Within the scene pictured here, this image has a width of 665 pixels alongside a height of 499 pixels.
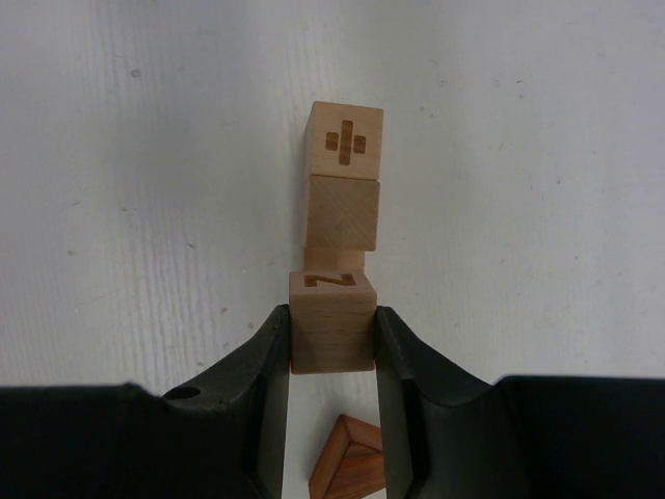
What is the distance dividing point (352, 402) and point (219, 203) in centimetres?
12.4

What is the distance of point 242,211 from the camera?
20.3 centimetres

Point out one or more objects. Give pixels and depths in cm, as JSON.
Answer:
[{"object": "sign", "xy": [346, 140], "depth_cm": 16.9}, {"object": "plain cube", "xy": [343, 213], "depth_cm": 17.1}, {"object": "red-brown wedge", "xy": [348, 468], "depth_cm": 19.6}]

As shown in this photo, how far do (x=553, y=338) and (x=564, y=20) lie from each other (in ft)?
0.58

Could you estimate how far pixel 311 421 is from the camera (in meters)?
0.21

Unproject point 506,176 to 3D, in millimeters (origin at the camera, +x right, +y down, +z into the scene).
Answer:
(90, -43, 222)

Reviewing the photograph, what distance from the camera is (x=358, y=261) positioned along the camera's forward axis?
18.9 centimetres

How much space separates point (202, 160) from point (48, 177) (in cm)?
7.1

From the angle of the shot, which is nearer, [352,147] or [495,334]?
[352,147]

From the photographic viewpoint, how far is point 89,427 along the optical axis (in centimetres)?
3.5

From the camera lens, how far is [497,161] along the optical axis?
0.22 m

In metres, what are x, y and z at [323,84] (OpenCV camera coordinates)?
(-0.009, -0.086, 0.205)

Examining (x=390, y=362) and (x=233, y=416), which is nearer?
(x=233, y=416)

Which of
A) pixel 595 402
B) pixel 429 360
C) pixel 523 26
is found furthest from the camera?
pixel 523 26

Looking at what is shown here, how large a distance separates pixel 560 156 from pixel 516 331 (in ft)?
0.33

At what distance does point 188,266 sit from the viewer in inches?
7.90

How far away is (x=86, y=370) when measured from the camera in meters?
0.20

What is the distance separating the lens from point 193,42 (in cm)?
19.5
